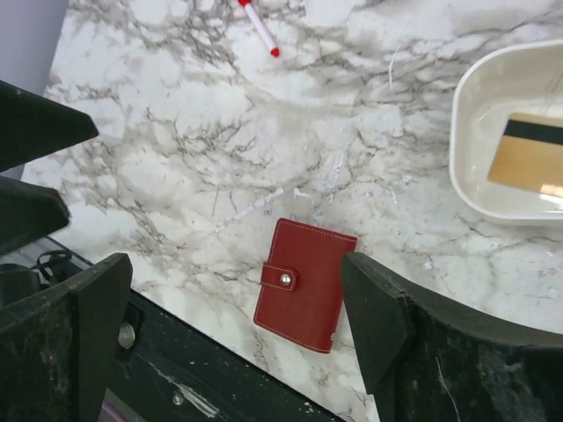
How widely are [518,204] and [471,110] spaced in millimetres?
80

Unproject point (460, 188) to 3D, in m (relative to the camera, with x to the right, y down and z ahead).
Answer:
(0.130, -0.016, 0.288)

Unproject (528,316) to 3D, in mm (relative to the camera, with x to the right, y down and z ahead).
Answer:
(176, 75, 283)

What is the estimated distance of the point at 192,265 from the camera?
0.42 m

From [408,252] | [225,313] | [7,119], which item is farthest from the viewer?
[225,313]

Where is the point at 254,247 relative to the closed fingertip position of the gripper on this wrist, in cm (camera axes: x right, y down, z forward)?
(-1.0, 1.8, 23.9)

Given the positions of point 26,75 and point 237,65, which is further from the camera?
point 26,75

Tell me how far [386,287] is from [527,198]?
23.8cm

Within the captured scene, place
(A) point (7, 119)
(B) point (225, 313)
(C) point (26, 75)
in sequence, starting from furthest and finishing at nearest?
(C) point (26, 75)
(B) point (225, 313)
(A) point (7, 119)

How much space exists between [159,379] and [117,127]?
32.5 cm

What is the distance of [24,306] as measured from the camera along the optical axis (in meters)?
0.09

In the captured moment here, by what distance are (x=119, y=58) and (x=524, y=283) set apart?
0.53m

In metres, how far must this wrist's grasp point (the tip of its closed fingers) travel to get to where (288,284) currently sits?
0.20

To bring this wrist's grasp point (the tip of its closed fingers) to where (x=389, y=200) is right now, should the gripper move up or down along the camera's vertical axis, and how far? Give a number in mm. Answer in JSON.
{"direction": "up", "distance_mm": 28}

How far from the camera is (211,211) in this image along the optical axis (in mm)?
415

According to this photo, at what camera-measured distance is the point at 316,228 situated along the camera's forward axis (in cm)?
34.2

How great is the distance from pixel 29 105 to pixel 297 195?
0.24m

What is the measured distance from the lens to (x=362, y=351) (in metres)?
0.13

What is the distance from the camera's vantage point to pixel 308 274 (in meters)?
0.34

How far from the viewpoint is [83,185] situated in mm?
520

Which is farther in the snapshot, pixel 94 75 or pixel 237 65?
pixel 94 75

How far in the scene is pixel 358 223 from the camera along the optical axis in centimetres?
34.3

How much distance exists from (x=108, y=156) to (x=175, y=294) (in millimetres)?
217

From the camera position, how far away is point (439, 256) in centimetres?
31.2

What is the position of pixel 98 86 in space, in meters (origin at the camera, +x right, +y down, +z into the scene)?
(-0.260, -0.177, 0.523)

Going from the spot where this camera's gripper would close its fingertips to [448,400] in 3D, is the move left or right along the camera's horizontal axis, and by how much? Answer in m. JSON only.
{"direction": "right", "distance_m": 0.050}

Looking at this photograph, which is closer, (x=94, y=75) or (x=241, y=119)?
(x=241, y=119)
